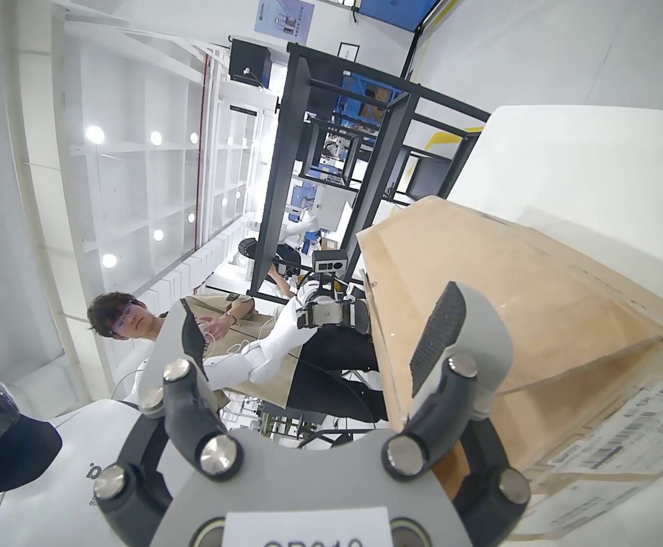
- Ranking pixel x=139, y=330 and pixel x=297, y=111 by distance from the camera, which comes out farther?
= pixel x=139, y=330
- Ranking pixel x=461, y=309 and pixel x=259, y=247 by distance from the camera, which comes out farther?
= pixel x=259, y=247
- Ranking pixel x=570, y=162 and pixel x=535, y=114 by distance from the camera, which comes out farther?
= pixel x=535, y=114
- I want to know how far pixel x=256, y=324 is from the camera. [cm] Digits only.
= 108.4
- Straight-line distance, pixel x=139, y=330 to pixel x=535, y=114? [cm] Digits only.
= 137.3
